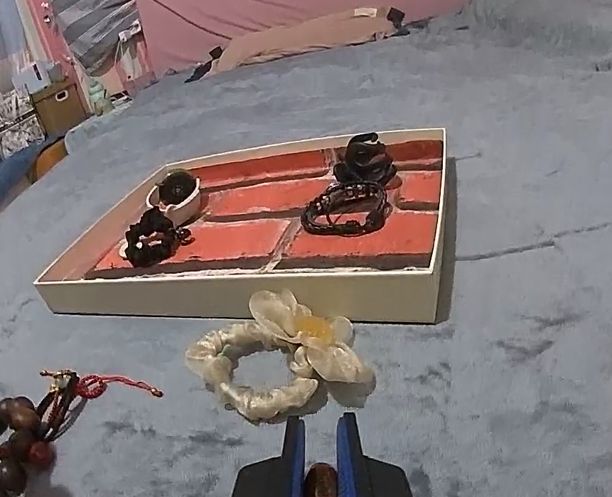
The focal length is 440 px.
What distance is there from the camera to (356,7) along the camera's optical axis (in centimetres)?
161.4

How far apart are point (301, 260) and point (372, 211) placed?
2.69 inches

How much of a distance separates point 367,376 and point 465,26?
1.479 meters

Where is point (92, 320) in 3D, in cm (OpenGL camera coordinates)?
(-17.3, -5.3, -32.3)

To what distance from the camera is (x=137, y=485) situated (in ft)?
0.588

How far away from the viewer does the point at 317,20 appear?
1.610 m

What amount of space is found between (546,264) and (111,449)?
283 mm

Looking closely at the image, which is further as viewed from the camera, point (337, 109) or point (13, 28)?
point (13, 28)

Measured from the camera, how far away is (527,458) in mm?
151

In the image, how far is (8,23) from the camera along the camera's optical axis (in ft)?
5.855

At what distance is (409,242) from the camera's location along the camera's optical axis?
0.999ft

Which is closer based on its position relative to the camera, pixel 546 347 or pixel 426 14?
pixel 546 347

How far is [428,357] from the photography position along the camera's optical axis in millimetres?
214

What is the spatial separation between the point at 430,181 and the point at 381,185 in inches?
2.13

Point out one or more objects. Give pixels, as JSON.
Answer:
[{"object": "tray", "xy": [244, 294]}, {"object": "cream satin scrunchie", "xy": [279, 357]}]

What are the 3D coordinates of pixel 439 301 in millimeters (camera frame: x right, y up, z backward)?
(78, -30, -249)

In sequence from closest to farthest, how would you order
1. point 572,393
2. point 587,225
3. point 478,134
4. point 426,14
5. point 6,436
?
point 572,393 → point 6,436 → point 587,225 → point 478,134 → point 426,14

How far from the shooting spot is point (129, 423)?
0.713 ft
